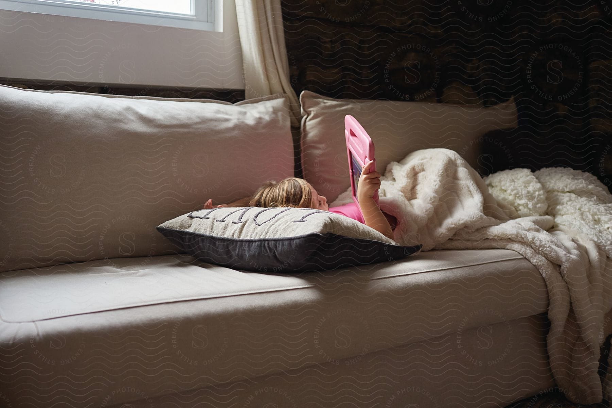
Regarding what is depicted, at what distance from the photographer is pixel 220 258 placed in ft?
3.26

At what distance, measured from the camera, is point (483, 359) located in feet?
3.43

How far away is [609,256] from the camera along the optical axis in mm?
1163

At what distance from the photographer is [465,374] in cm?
103

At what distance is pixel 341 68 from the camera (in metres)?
1.75

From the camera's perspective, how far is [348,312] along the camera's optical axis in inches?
34.6

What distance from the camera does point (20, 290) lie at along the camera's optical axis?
0.86 meters

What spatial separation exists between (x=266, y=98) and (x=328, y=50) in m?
0.42

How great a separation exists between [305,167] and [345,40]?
2.05 ft

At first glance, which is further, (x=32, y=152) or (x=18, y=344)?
(x=32, y=152)

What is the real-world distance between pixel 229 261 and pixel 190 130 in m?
0.39

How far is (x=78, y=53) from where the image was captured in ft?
4.35

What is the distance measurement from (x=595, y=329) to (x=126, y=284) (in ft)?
3.39

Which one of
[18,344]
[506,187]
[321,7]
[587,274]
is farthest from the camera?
[321,7]

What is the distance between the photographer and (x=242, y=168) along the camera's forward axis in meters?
1.23

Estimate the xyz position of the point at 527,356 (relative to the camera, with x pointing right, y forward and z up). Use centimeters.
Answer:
(52, 110, -36)

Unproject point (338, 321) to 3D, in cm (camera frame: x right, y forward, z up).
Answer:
(6, 87, -22)

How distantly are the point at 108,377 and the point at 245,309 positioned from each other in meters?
0.23

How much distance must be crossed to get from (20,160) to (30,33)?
0.47 meters

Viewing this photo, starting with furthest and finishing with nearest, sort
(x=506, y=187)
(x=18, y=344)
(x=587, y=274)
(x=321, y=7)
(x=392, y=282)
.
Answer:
(x=321, y=7) → (x=506, y=187) → (x=587, y=274) → (x=392, y=282) → (x=18, y=344)

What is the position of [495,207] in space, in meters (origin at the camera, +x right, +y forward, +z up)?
(0.51, 1.27, -0.01)

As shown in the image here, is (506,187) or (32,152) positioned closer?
(32,152)

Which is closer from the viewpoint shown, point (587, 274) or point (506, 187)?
point (587, 274)
